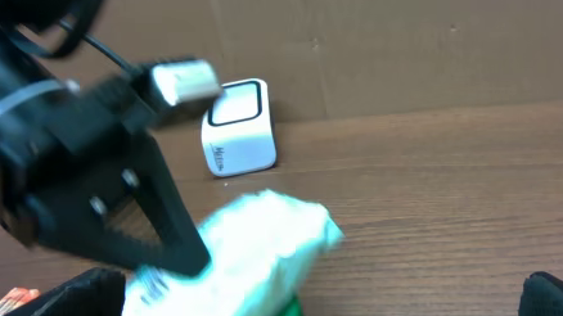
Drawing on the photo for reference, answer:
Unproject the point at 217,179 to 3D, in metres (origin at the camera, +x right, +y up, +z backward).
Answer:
(-0.081, -0.027, -0.557)

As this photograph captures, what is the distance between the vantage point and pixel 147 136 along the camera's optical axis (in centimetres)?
22.8

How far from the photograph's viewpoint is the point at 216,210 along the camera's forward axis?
490 millimetres

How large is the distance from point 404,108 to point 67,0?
18.90 inches

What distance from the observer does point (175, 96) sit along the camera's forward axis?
0.821 feet

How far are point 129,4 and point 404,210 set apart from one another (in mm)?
529

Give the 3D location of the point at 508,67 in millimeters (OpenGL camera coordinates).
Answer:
(311, 124, -536)

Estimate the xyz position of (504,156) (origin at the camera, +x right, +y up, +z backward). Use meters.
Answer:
(0.254, 0.002, -0.451)

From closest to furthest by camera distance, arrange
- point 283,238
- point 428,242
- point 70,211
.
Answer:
point 70,211 < point 283,238 < point 428,242

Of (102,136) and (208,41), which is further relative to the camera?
(208,41)

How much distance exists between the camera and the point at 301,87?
646mm

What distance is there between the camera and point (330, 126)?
2.048 ft

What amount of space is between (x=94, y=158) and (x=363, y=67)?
0.460 meters

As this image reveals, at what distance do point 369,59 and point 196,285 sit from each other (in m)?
0.462

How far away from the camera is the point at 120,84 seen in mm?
239

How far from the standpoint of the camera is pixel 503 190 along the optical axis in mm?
397

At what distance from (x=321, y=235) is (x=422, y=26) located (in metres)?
0.420

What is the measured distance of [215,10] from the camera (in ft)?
2.053

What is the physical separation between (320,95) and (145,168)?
449 mm

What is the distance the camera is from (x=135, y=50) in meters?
0.705

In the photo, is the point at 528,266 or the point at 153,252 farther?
the point at 528,266

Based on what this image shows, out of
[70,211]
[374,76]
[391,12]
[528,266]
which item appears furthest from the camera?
[374,76]
